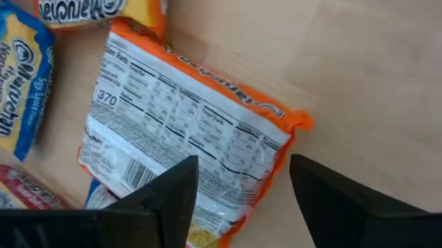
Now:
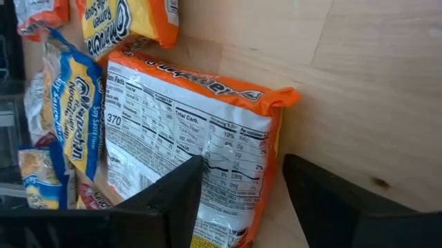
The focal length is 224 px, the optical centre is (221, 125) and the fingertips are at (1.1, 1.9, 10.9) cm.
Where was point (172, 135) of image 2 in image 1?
[185, 130]
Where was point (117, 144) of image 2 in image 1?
[106, 124]
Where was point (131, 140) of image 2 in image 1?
[127, 124]
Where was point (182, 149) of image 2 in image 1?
[196, 145]
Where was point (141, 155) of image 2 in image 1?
[140, 142]
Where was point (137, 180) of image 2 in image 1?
[125, 164]
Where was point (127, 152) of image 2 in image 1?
[119, 135]
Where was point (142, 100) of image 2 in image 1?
[152, 87]
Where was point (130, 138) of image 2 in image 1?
[126, 121]
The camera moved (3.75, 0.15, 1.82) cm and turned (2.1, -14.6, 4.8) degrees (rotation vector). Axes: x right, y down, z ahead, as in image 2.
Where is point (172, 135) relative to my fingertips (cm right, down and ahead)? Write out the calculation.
Same point in image 1: (185, 130)
Lens distortion: small
Corrected for the turn = (185, 130) rotated by (-2.1, 14.6, -4.8) degrees = (243, 139)
Shift in x = 243 - 172 = 71 px
Pixels from centre = 243 - 221 = 22 px
Depth = (focal length * move right - pixels from centre * move ahead) / shift = (224 * 3.75 - 22 * 1.82) / 71 = (840 - 40.04) / 71 = 799.96 / 71 = 11.3 cm
Right of the camera = (x - centre x) * depth / focal length = (172 - 221) * 11.3 / 224 = -2.5 cm
Down from the camera = (y - centre y) * depth / focal length = (135 - 125) * 11.3 / 224 = 0.5 cm
From the fingertips = (right, down, depth) - fingertips = (-2.5, 0.5, 11.3) - (1.1, 1.9, 10.9) = (-3.6, -1.4, 0.4) cm
Between the fingers? maybe
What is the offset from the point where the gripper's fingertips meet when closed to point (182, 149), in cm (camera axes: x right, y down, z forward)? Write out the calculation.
Same point in image 1: (196, 145)
Lens distortion: small
Corrected for the turn = (196, 145) rotated by (-2.1, 14.6, -4.8) degrees = (255, 153)
Shift in x = 255 - 182 = 73 px
Pixels from centre = 255 - 221 = 34 px
Depth = (focal length * move right - pixels from centre * move ahead) / shift = (224 * 3.75 - 34 * 1.82) / 73 = (840 - 61.88) / 73 = 778.12 / 73 = 10.7 cm
Right of the camera = (x - centre x) * depth / focal length = (182 - 221) * 10.7 / 224 = -1.9 cm
Down from the camera = (y - centre y) * depth / focal length = (149 - 125) * 10.7 / 224 = 1.1 cm
From the fingertips = (right, down, depth) - fingertips = (-1.9, 1.1, 10.7) - (1.1, 1.9, 10.9) = (-3.0, -0.8, -0.2) cm
Between the fingers? maybe
